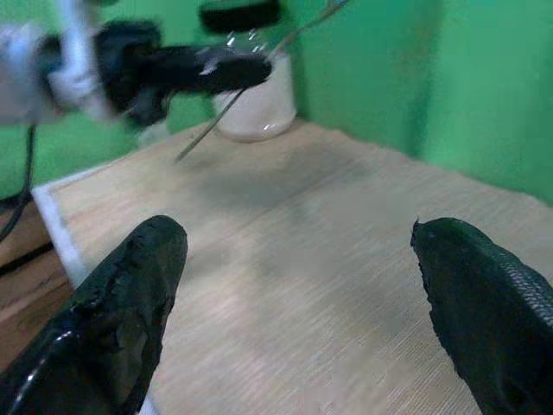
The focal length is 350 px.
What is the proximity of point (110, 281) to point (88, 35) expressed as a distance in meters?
0.19

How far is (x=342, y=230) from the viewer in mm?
303

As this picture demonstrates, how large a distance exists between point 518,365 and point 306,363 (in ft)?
0.56

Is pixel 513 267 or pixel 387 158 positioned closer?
pixel 513 267

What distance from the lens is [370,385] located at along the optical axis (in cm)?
19.9

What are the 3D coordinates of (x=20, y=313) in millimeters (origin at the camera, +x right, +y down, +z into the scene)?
(-386, 164, 523)

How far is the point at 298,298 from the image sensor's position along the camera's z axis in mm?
254

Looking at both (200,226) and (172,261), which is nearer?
(172,261)

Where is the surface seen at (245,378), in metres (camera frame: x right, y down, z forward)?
(-0.019, 0.106, 0.213)

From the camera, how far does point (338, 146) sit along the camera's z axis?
1.362ft

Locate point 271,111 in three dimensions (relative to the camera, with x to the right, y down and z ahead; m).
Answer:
(-0.006, -0.115, 0.433)

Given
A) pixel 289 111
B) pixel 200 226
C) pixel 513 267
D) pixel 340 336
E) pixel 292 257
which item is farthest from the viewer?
pixel 289 111

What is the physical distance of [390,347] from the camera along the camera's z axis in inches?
8.46

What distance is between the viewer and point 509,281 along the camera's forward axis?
0.210 ft

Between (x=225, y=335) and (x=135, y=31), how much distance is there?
203 millimetres

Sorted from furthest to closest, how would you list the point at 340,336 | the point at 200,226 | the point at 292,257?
the point at 200,226 → the point at 292,257 → the point at 340,336

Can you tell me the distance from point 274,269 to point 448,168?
198 millimetres

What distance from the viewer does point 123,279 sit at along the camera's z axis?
6.7 centimetres

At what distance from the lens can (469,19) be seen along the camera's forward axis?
0.872ft

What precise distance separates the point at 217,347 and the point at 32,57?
8.28 inches

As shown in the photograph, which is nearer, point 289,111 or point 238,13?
point 238,13

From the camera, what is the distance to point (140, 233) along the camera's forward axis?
0.269ft

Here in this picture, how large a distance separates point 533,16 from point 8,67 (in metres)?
0.33
